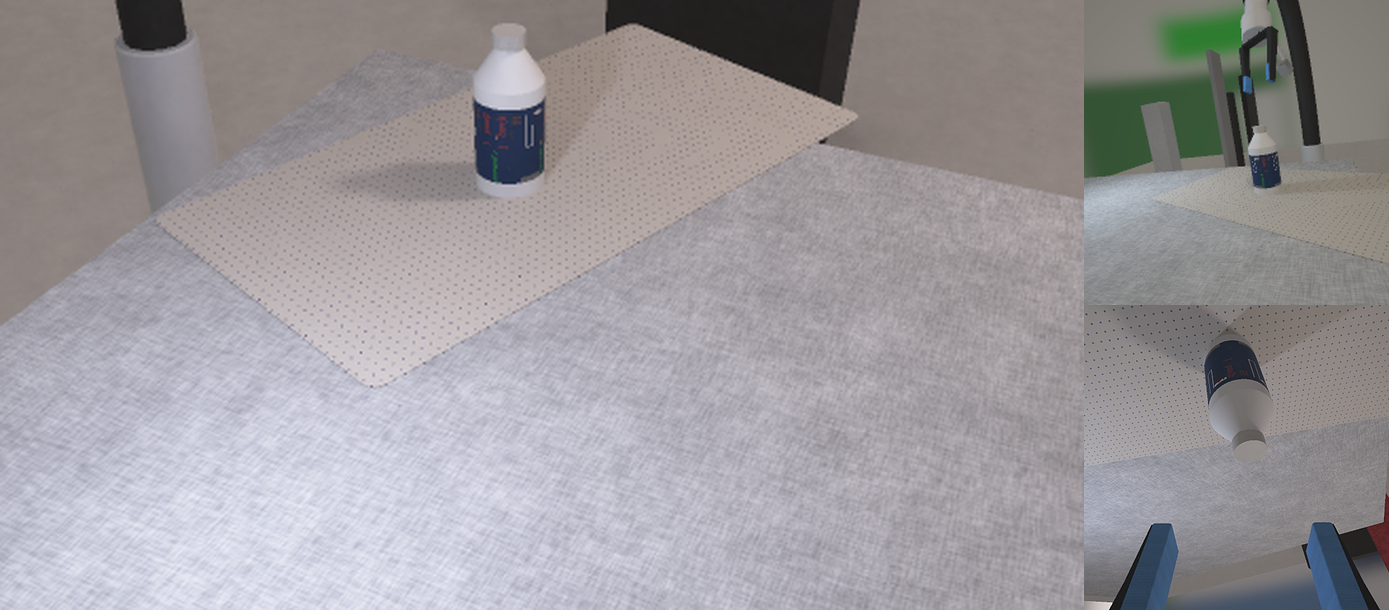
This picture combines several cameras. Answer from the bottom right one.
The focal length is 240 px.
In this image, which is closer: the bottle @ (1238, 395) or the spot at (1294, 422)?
The bottle @ (1238, 395)
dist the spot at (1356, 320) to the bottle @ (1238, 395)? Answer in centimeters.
About 19.2 cm
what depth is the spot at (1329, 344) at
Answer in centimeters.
About 30.1 cm
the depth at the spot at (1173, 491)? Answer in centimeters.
About 52.4 cm
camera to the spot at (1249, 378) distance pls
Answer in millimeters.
About 220 mm
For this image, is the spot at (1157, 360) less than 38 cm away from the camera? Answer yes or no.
Yes
